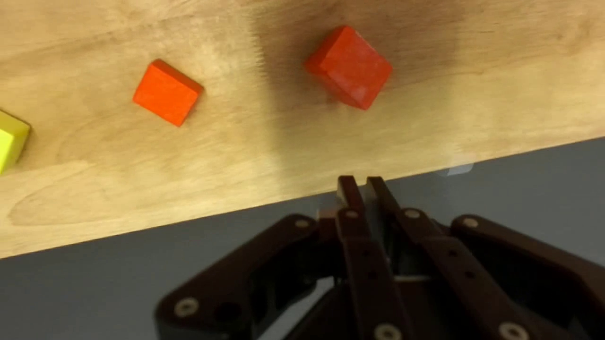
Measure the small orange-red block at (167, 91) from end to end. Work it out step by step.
True size ≈ 3.0 cm
Edge pixels: (154, 112), (180, 72)
Size in the image = √((180 − 154)² + (112 − 72)²) = 48 px
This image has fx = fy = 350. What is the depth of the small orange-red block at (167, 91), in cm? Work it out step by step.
Depth = focal length × true size ÷ size in the image = 350 × 3.0 ÷ 48 = 21.9 cm
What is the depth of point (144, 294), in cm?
36.6
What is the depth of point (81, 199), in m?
0.27
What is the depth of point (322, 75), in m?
0.20
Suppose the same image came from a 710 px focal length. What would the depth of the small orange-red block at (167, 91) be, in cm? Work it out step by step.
Depth = focal length × true size ÷ size in the image = 710 × 3.0 ÷ 48 = 44.4 cm
